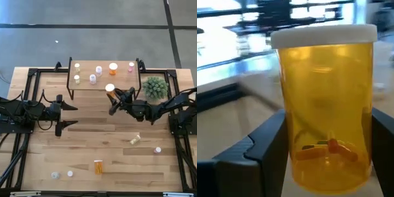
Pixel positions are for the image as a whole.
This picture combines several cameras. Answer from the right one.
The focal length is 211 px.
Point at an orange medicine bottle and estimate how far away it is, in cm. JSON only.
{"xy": [325, 109], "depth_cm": 8.3}
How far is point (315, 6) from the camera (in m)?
2.988
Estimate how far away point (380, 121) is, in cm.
8.6
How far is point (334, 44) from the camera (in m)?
0.078
